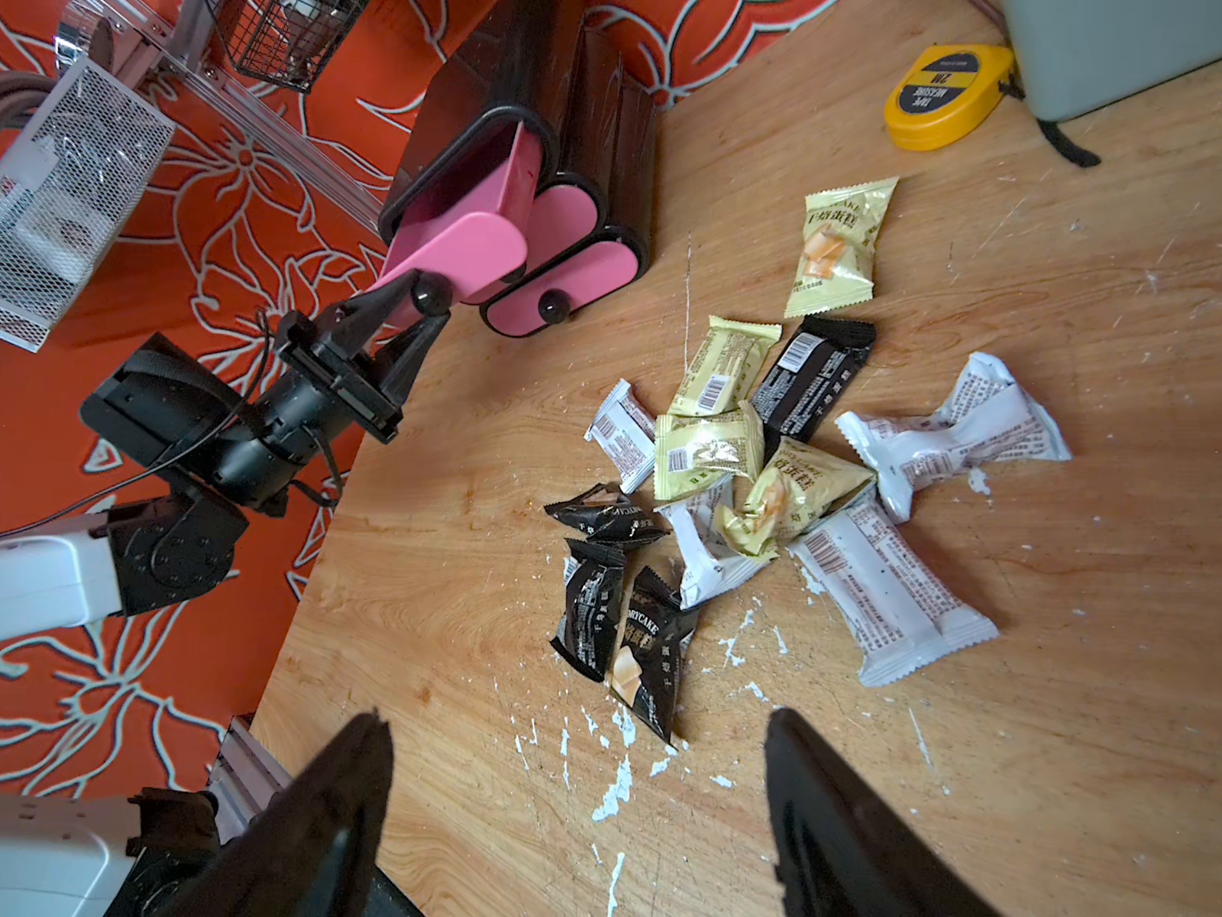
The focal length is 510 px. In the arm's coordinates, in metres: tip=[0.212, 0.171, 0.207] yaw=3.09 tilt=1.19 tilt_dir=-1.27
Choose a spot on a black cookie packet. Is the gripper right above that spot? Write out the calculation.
Black cookie packet: at (581, 641)
Where the gripper would land: (877, 788)
Offset right in the image ~ -0.146 m
Offset up in the image ~ 0.076 m
Image right, in the arm's axes = (cos(yaw), sin(yaw)) = (cos(3.09), sin(3.09)) = (-0.999, 0.052)
Image up, in the arm's axes = (-sin(yaw), cos(yaw)) = (-0.052, -0.999)
Move = offset right * image right + offset up * image up = -0.146 * (-0.999, 0.052) + 0.076 * (-0.052, -0.999) = (0.142, -0.084) m
New position = tip + move = (0.212, 0.171) + (0.142, -0.084) = (0.354, 0.087) m
Length of the move = sqrt(0.142**2 + (-0.084)**2) = 0.165 m
Lined up (within 0.02 m)? 0.165 >= 0.02, so no
